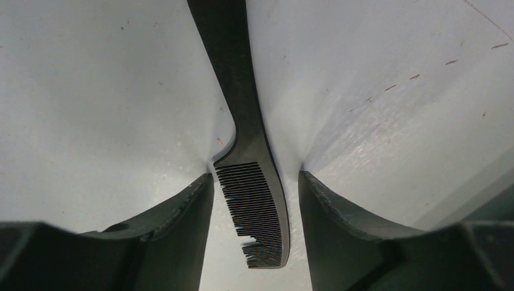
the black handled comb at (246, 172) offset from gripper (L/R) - left by 0.005 m
